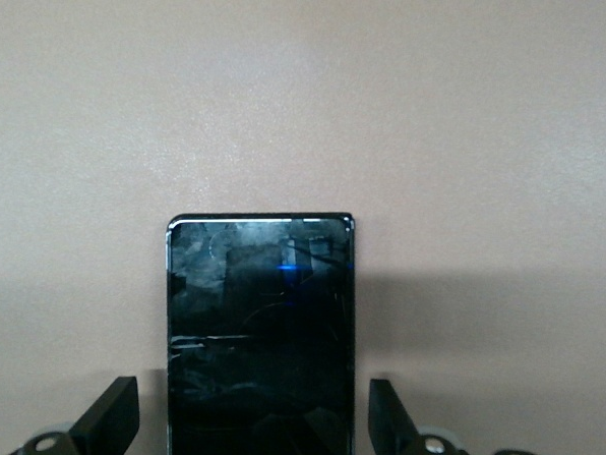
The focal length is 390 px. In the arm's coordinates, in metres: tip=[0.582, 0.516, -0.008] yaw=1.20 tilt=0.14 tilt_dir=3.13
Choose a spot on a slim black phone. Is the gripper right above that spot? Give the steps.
Slim black phone: pixel (261, 333)
Going straight down, the gripper lands at: (257, 389)
Offset right in the image ~ 0.004 m
Offset up in the image ~ 0.026 m
Image right, in the arm's axes = (cos(yaw), sin(yaw)) = (cos(1.20), sin(1.20)) = (0.362, 0.932)
Image up, in the arm's axes = (-sin(yaw), cos(yaw)) = (-0.932, 0.362)
Move = offset right * image right + offset up * image up = 0.004 * (0.362, 0.932) + 0.026 * (-0.932, 0.362) = (-0.023, 0.013) m
New position = tip + move = (0.582, 0.516) + (-0.023, 0.013) = (0.559, 0.529) m
Length of the move = sqrt((-0.023)**2 + 0.013**2) = 0.026 m
Lined up (within 0.02 m)? 0.026 >= 0.02, so no
